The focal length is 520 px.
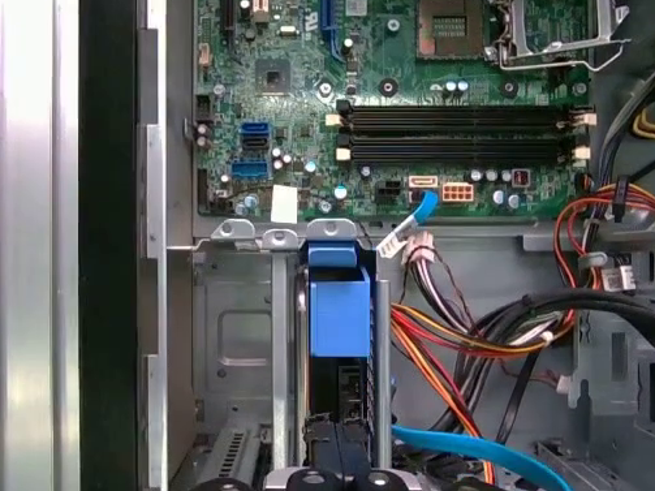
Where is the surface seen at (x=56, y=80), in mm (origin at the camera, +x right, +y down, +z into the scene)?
(-181, -111, 332)

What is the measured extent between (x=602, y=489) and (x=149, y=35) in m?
0.305

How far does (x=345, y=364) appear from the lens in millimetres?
184

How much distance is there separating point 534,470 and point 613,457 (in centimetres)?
15.0

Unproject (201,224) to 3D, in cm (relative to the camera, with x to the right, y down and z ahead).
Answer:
(-7.9, -1.3, 31.9)

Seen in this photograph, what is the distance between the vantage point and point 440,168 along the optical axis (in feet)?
1.053

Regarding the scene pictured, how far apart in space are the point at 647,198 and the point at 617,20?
0.105 m

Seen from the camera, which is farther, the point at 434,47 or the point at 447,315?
the point at 434,47

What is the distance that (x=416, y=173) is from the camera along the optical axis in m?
0.321

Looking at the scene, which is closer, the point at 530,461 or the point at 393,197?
the point at 530,461

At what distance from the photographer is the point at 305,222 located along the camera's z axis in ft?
1.049

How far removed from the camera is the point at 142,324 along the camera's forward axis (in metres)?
0.165

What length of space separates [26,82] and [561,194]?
1.164 ft

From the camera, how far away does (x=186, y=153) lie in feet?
0.996

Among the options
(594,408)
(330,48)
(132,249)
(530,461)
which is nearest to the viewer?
(132,249)

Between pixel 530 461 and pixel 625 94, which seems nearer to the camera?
pixel 530 461

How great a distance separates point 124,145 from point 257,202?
0.156 meters

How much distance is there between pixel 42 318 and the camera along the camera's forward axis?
33.0 cm

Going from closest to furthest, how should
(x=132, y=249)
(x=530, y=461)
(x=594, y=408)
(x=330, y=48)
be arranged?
(x=132, y=249) → (x=530, y=461) → (x=594, y=408) → (x=330, y=48)

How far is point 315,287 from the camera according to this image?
17.9 centimetres

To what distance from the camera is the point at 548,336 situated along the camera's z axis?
28.0 centimetres

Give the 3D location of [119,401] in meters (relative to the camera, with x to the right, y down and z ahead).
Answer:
(-0.067, 0.050, 0.160)

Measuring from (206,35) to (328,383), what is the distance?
23.6 centimetres
